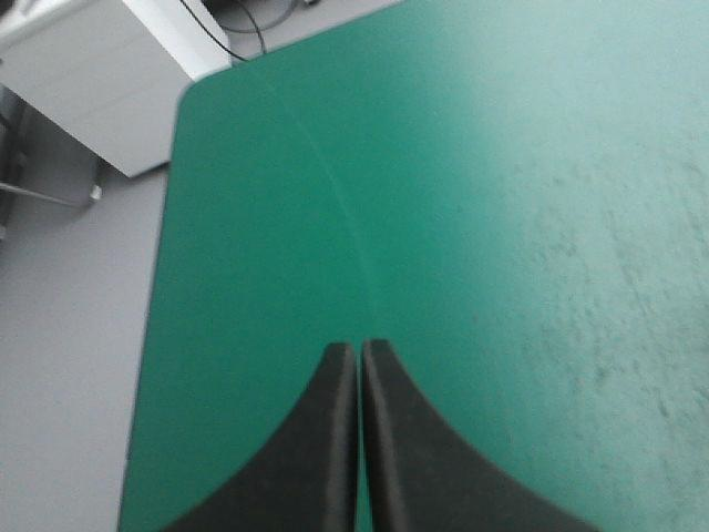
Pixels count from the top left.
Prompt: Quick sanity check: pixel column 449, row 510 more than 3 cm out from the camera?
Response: yes

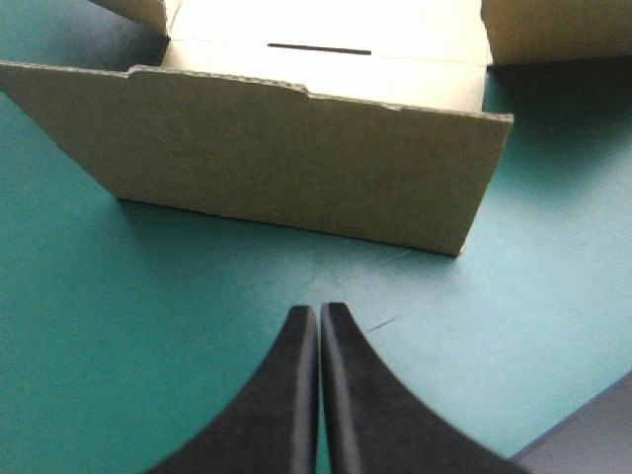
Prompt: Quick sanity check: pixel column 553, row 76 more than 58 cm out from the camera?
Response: no

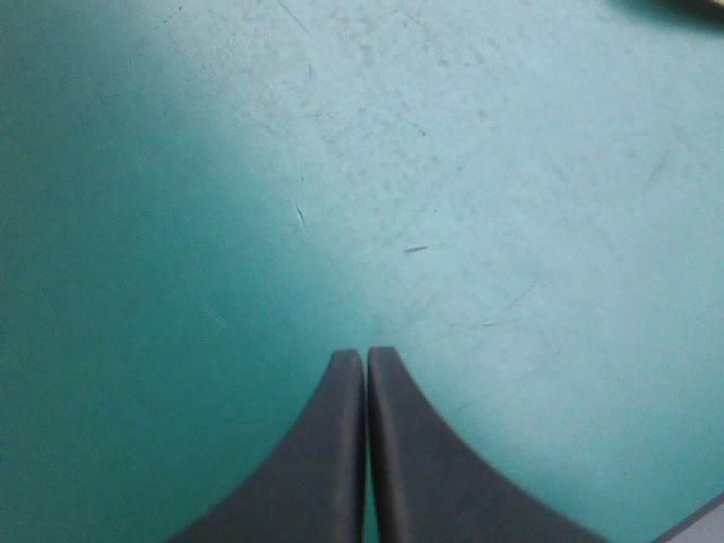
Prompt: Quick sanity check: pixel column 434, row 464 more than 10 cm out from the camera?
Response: no

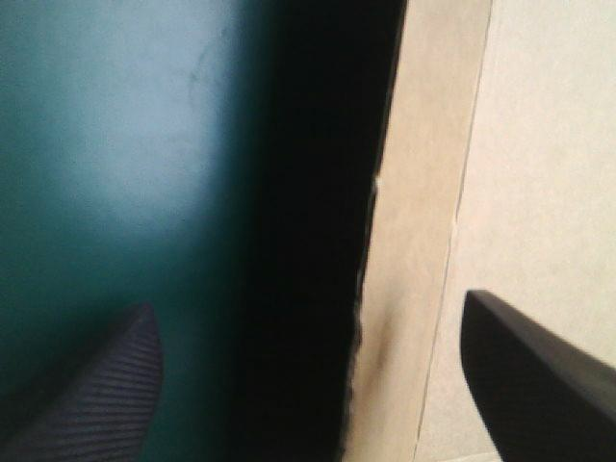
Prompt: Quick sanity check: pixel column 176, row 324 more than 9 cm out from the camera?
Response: yes

